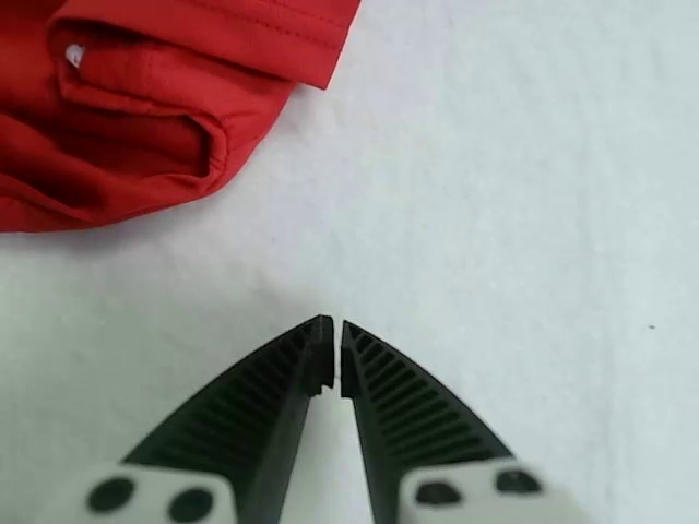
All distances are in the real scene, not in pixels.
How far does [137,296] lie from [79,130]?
52mm

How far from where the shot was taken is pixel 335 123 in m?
0.166

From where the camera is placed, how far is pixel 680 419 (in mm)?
156

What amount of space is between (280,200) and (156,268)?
0.045 metres

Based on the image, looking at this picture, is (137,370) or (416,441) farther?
(137,370)

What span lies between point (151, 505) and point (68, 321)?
4.21 inches

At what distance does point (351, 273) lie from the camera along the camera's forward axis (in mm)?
161

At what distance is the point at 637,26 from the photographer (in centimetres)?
17.2

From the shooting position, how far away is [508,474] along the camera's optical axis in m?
0.080

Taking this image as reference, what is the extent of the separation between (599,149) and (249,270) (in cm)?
12.4

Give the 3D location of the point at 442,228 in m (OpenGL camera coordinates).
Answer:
(0.027, 0.011, -0.163)

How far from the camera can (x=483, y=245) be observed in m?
0.163

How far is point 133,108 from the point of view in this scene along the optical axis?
135mm

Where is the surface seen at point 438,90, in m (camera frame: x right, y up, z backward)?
(0.026, 0.059, -0.169)

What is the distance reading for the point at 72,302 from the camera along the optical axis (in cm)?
15.7

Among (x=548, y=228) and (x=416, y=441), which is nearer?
(x=416, y=441)

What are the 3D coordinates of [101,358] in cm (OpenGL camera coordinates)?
(-8.2, -3.0, -15.6)

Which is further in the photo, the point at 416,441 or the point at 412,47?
the point at 412,47

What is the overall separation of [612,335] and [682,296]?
1.07 inches

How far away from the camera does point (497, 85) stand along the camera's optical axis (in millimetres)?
170

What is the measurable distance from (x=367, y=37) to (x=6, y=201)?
0.401ft
